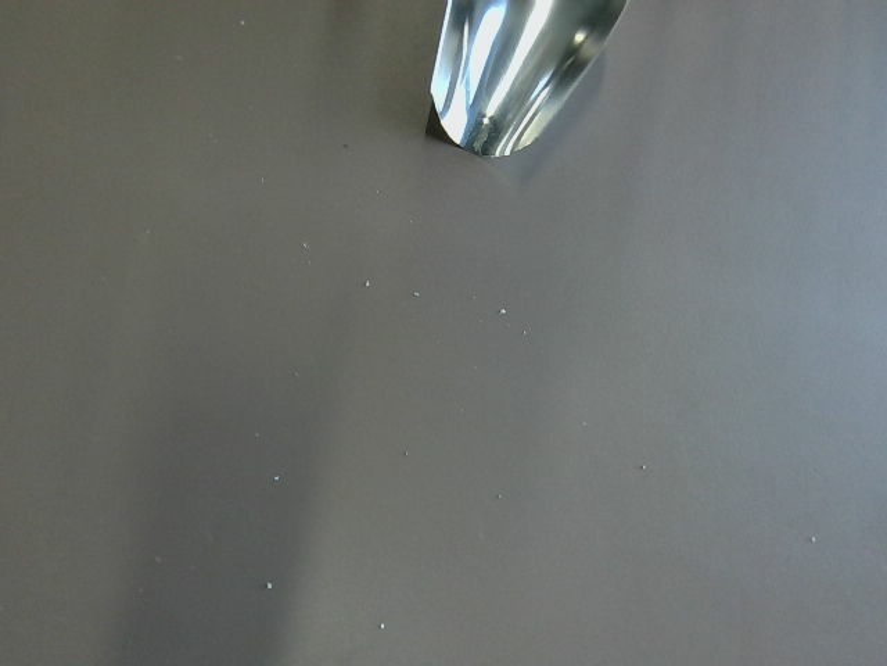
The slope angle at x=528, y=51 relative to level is 8 degrees.
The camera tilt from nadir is 7 degrees.
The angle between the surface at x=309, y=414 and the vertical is 90 degrees.
